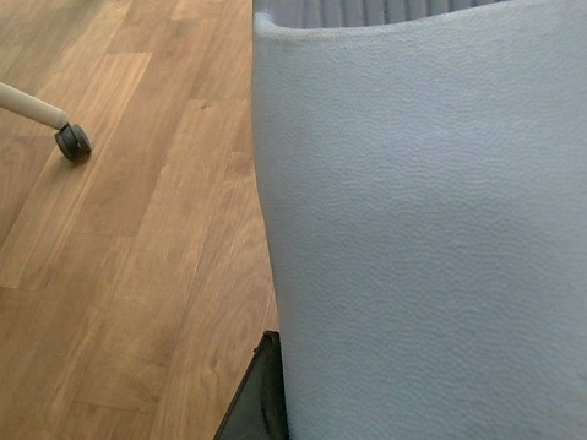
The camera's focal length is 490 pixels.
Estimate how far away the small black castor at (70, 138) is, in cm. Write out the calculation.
Real size ≈ 5.4 cm
Endpoints: (64, 126), (80, 156)
Size in the image = sqrt((80 - 64)^2 + (156 - 126)^2) = 34 px
Depth = focal length * real size / size in the image = 490 * 5.4 / 34 = 77.8 cm
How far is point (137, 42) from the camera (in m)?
0.979
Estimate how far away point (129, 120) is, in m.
0.843
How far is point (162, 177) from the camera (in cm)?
75.5
